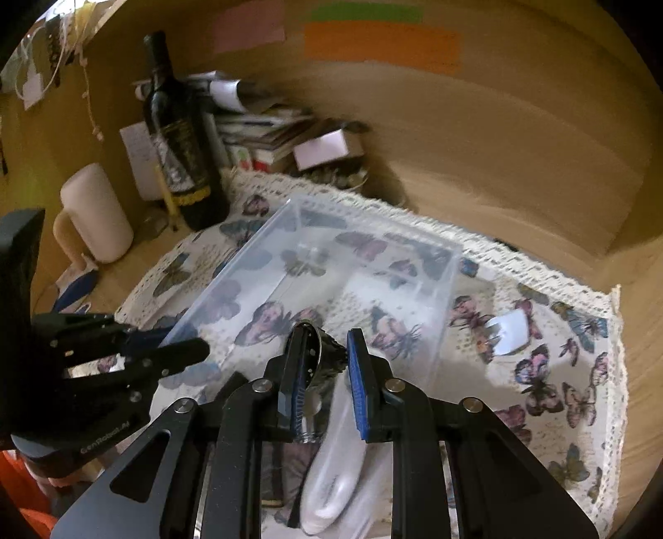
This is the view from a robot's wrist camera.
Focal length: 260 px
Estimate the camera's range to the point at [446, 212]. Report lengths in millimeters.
345 mm
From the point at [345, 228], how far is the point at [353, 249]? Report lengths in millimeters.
27 mm
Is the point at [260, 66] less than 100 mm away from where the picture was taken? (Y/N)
N
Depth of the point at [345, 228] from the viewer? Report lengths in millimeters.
292 mm
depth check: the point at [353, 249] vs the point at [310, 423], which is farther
The point at [353, 249]
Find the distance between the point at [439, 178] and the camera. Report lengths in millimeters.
317 mm
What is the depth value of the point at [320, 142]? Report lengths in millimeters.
287 mm
